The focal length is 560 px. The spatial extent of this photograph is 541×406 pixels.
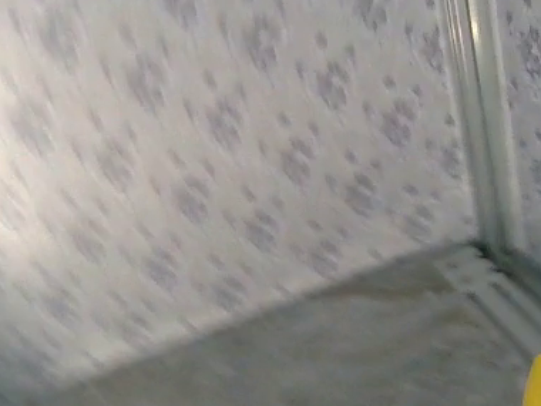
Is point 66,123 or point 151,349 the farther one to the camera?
point 151,349

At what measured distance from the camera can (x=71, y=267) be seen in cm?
58.9

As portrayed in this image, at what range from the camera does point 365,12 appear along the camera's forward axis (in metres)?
0.542

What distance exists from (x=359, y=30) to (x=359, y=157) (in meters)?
0.135

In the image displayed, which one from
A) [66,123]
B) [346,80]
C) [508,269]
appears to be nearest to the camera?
[66,123]

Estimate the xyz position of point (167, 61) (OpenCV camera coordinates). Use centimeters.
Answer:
(-9.9, -13.5, 52.2)

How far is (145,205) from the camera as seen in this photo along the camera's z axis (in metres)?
0.578

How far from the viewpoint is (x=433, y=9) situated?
1.823ft

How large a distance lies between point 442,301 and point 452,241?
4.68 inches

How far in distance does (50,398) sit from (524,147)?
574 mm

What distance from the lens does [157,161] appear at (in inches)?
22.09

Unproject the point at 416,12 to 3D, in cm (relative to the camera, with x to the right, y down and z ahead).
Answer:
(14.6, -19.2, 55.4)

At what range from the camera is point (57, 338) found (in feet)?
2.036

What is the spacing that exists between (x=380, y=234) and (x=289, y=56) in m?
0.237

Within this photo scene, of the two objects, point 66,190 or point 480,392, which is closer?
point 480,392

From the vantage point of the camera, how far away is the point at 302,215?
62.2cm

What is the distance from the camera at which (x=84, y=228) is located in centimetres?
57.3

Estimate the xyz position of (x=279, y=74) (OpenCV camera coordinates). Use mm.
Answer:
(9, -128, 550)

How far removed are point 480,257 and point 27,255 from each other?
1.634 ft

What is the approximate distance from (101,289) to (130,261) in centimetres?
4.7

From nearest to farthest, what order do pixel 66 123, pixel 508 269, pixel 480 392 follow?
pixel 480 392 < pixel 66 123 < pixel 508 269

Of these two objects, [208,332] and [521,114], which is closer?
[521,114]

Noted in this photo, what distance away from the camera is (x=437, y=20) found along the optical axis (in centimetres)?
56.2
